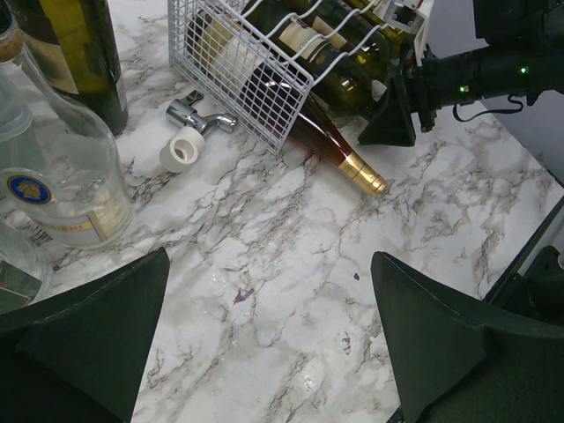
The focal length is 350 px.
Operator: Suppose wrapping paper unrolled sideways across the frame reached the amber wine bottle at column 69, row 39 first and the green bottle at column 344, row 92 second. Which edge, left or right, did it start at?
Robot: Left
Operator: A mislabeled point sits on the white tape roll although it was supposed to mark the green bottle at column 344, row 92. Is the mistake an offset to the right or left?
Robot: Left
Operator: Which would survive longer if the image were gradually cropped from the left: the amber wine bottle at column 69, row 39 or the white tape roll?
Robot: The white tape roll
Operator: A laser rangefinder at the camera fires one pulse that strikes both the amber wine bottle at column 69, row 39 and the green bottle at column 344, row 92. Does the reflection off the amber wine bottle at column 69, row 39 come back earlier?
Robot: Yes
Operator: Suppose the green bottle at column 344, row 92 and the amber wine bottle at column 69, row 39 traded spots. Would the green bottle at column 344, row 92 then be farther from the camera than the amber wine bottle at column 69, row 39?
Robot: No
